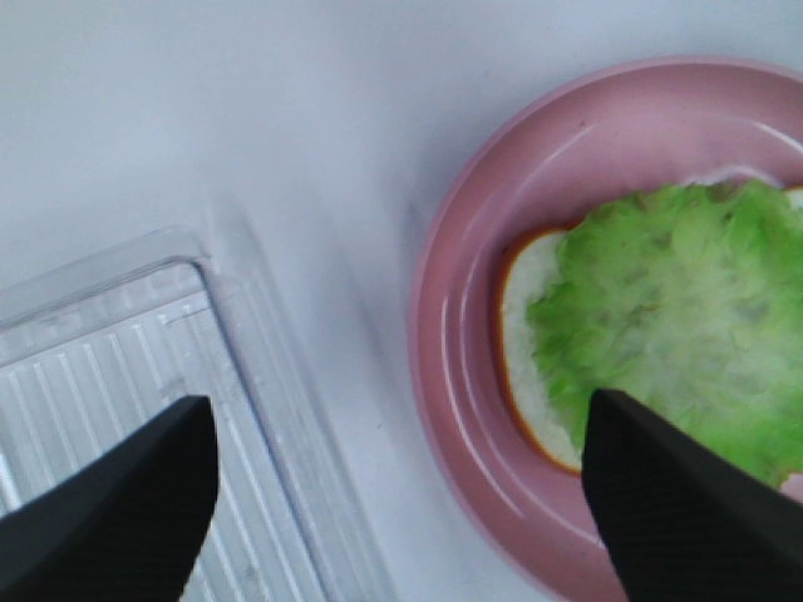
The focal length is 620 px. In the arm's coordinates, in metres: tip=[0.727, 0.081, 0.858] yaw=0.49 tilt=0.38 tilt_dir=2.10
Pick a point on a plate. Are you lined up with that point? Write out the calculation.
Plate: pixel (636, 126)
Going straight down, the gripper lands at: (398, 358)
Gap right in the picture ≈ 0.091 m
Gap up in the picture ≈ 0.093 m
Picture right, in the arm's axes = (cos(yaw), sin(yaw)) = (cos(0.49), sin(0.49)) = (0.882, 0.471)
Picture up, in the arm's axes = (-sin(yaw), cos(yaw)) = (-0.471, 0.882)
Move = gap right × picture right + gap up × picture up = 0.091 × (0.882, 0.471) + 0.093 × (-0.471, 0.882) = (0.036, 0.125) m
Target = tip + move = (0.727, 0.081) + (0.036, 0.125) = (0.763, 0.206) m
Distance to move = √(0.036² + 0.125²) = 0.130 m
Lined up (within 0.02 m)? 0.130 ≥ 0.02, so no
